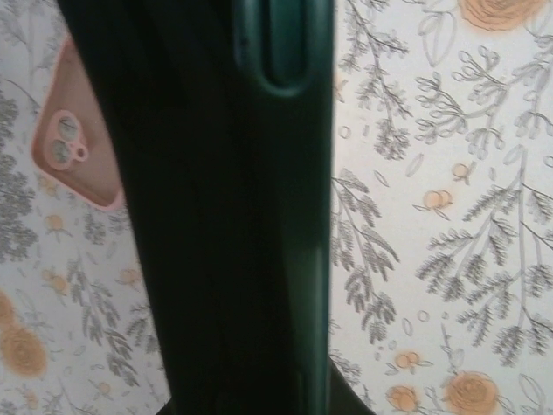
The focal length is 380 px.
Tell me how far into the scene the spot at pixel column 373, row 324 sits, measured from the camera. Give it in centimetres.
Answer:
23.2 cm
How far is it from the spot at pixel column 537, row 251 over to the spot at pixel column 350, row 275? Give it in centimetres.
Answer:
9.9 cm
farther from camera: the spot at pixel column 83, row 154 than the spot at pixel column 381, row 118? Write 1 for yes and 0 for no.
Answer:
1
Please tell me the depth of the spot at pixel column 350, row 275 as seen from the camera. Give it in centimetres.
Answer:
22.9 cm
What distance separates the spot at pixel column 537, row 251 from the camera? Give it in centimetres.
Answer:
20.7 cm
how far away is the spot at pixel column 381, row 118 from the spot at pixel column 42, row 66
Give it in centimetres.
Answer:
22.0 cm
Compute the depth of the spot at pixel column 42, row 66 in camera coordinates. Give it in centimetres.
Answer:
24.1 cm
Does the spot at pixel column 58, row 105 fall at a range of less than 40 cm from the camera? Write 1 for yes and 0 for no.
Answer:
1
